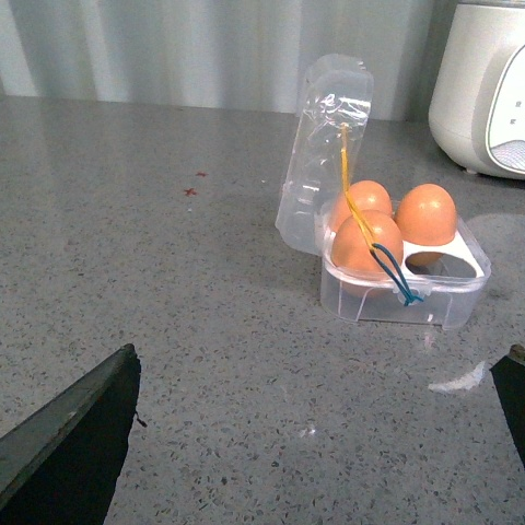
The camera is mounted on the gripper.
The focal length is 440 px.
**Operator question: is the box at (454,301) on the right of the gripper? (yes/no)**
yes

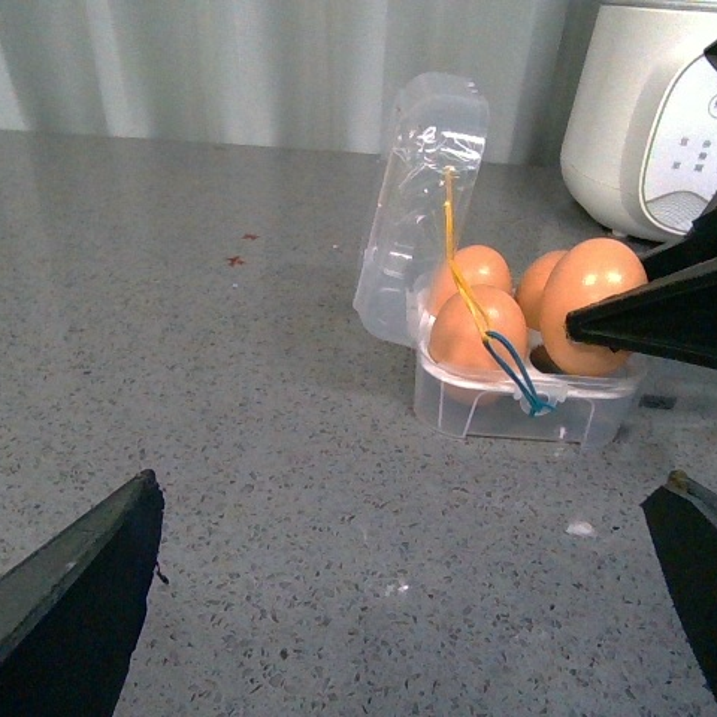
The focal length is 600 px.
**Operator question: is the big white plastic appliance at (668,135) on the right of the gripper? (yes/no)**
yes

